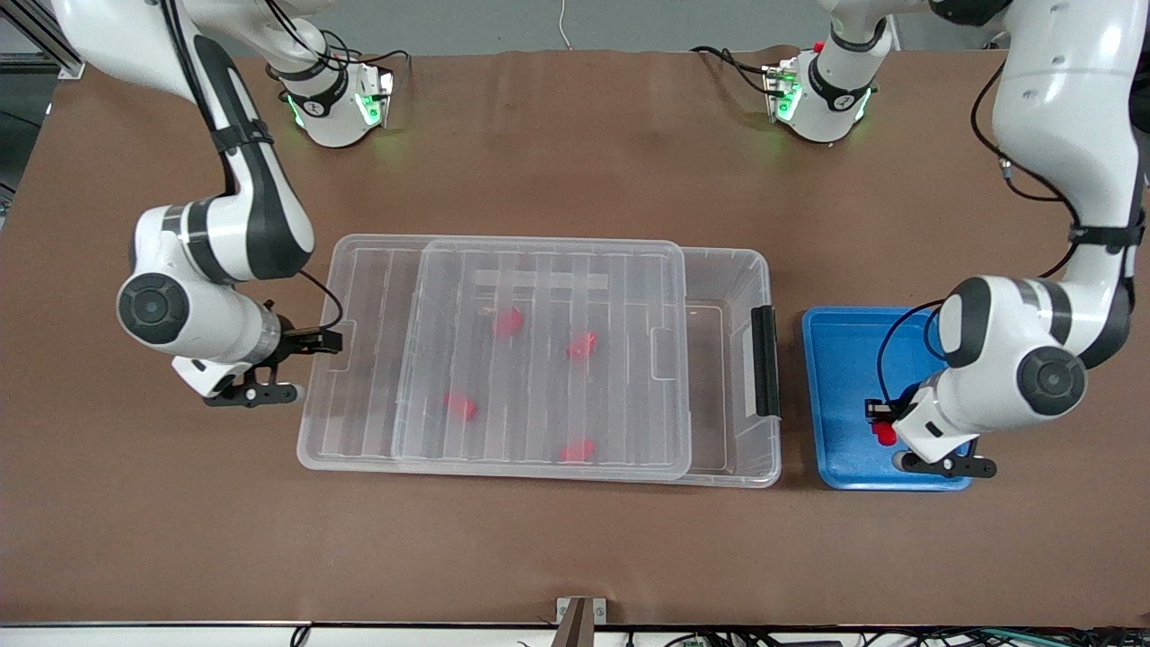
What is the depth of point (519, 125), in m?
1.308
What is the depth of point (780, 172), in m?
1.262
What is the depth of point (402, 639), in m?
0.973
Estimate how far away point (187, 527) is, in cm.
102.7
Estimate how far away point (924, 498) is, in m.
1.016
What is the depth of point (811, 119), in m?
1.248
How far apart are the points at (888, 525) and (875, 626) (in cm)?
16.2
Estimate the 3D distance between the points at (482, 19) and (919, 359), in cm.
225.1
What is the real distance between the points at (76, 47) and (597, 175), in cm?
86.4
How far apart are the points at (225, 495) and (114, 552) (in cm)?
19.4
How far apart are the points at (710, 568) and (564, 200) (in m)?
0.757
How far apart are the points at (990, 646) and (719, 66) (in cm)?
122.9
